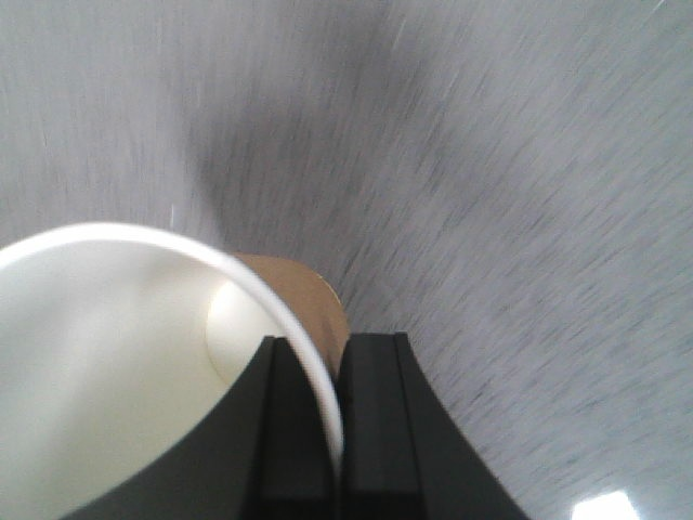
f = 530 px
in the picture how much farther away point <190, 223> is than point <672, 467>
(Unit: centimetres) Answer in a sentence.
Point <190, 223> sits 8.7 centimeters further back.
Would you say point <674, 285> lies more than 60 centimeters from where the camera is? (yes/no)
no
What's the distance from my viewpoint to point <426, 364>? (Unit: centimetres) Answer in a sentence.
The depth is 26.2 centimeters.
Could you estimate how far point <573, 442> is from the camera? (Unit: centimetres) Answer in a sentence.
Its depth is about 24.0 centimeters.
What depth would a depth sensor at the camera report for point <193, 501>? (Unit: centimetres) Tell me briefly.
About 6.3 centimeters from the camera.
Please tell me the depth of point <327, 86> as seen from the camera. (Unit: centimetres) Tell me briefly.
Maybe 29.8 centimeters.
